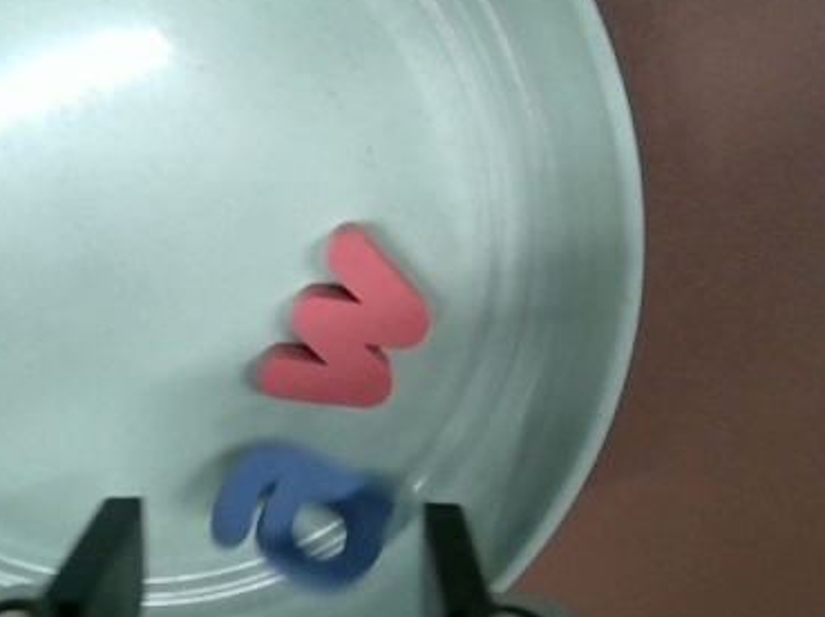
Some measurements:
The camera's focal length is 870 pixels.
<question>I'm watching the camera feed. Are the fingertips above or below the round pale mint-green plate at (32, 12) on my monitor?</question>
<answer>The fingertips appear below the round pale mint-green plate at (32, 12) in the photo.</answer>
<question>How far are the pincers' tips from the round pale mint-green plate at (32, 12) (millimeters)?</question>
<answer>The distance separating the round pale mint-green plate at (32, 12) from the fingertips is 114 mm.</answer>
